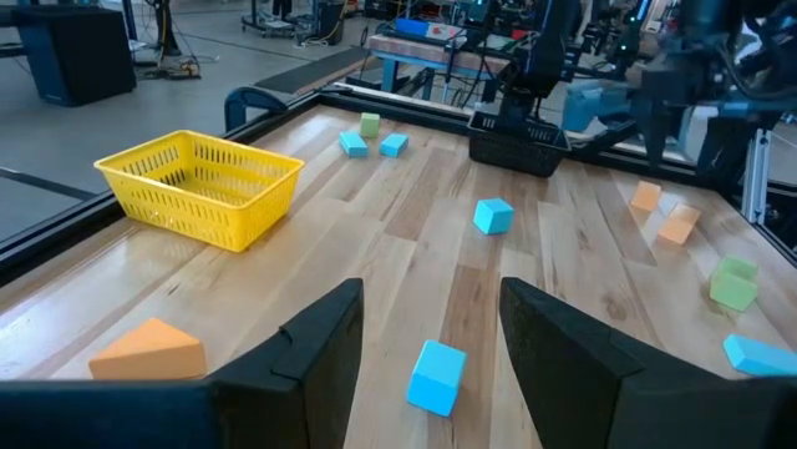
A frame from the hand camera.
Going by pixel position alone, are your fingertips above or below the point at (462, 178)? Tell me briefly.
In the picture, the fingertips are below the point at (462, 178).
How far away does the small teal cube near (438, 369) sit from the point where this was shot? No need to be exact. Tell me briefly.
Roughly 26 centimeters from the viewpoint.
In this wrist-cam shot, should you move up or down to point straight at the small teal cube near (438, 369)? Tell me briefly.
Direction: down.
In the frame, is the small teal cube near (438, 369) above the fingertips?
No.
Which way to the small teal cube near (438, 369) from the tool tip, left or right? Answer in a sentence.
The answer is right.
